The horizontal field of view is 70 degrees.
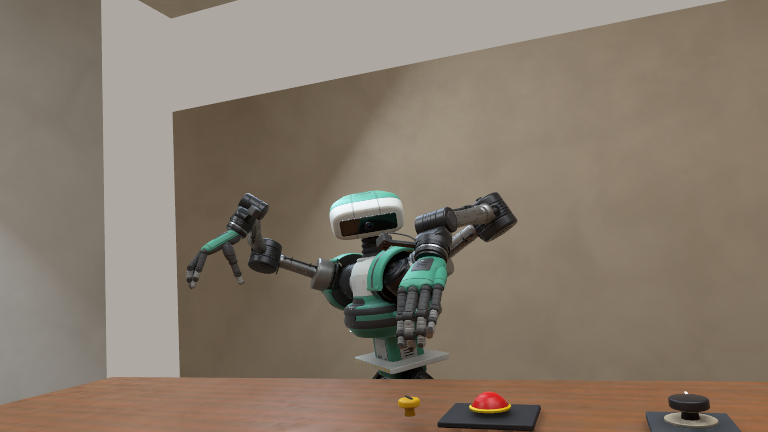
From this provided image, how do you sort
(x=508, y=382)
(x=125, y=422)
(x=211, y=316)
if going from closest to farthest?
1. (x=125, y=422)
2. (x=508, y=382)
3. (x=211, y=316)

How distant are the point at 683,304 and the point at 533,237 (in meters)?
0.768

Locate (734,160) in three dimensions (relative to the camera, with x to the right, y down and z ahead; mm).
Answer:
(1664, -263, 2621)

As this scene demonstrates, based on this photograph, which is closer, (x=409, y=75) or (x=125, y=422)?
(x=125, y=422)

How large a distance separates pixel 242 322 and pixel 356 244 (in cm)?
93.2

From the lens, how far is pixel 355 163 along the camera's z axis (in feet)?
10.901

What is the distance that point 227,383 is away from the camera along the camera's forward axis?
1380 millimetres

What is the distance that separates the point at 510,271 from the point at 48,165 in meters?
2.452

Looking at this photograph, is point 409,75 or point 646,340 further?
point 409,75

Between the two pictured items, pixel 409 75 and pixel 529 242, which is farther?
pixel 409 75

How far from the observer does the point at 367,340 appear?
321.6 centimetres

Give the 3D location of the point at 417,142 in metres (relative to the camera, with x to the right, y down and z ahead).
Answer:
(0.194, -0.425, 3.192)

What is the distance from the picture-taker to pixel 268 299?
3.471 m

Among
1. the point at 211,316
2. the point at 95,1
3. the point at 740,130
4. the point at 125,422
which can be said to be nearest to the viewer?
the point at 125,422

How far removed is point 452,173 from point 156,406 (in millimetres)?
2216

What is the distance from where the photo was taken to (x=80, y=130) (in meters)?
3.009

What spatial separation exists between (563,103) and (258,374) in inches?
95.00

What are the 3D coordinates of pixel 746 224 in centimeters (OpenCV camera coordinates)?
(169.7, 4.0, 258.5)

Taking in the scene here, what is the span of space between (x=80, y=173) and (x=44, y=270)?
55.9 cm

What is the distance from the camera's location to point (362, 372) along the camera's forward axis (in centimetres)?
321.4

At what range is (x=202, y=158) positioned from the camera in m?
3.729

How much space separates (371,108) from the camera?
3310mm

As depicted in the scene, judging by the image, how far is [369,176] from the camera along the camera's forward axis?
10.775 feet
